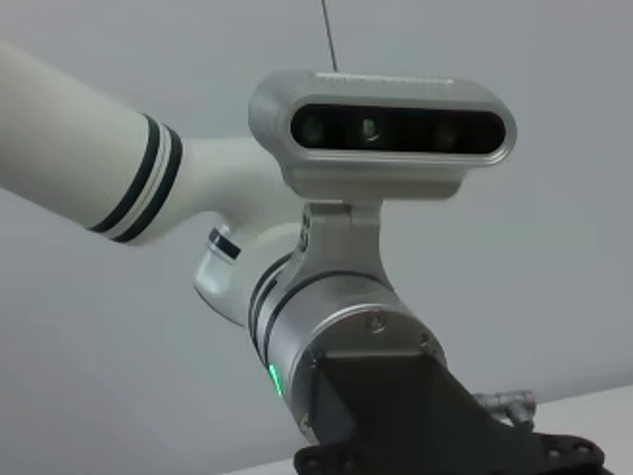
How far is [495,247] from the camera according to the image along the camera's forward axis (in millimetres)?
883

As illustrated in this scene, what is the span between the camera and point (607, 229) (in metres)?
0.893

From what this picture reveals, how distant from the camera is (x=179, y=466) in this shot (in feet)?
2.877

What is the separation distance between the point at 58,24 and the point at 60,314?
0.206 meters

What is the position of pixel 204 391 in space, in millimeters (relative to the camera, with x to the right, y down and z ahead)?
(-82, 114, 871)

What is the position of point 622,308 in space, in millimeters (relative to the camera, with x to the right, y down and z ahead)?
(238, 56, 903)

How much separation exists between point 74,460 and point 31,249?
15.9 cm

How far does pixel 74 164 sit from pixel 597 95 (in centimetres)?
48.6

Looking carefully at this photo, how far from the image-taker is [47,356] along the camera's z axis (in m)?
0.852

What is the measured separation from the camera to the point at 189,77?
834 mm

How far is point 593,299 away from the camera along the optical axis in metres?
0.899

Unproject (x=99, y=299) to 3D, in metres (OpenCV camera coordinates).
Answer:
(-0.156, 0.044, 0.851)

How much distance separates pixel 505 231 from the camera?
88.3cm

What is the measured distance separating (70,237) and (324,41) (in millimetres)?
231

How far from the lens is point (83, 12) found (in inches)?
32.23

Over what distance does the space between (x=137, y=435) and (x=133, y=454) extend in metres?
0.015

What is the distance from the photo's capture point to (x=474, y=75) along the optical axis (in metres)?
0.862

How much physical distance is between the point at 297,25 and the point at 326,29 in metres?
0.021
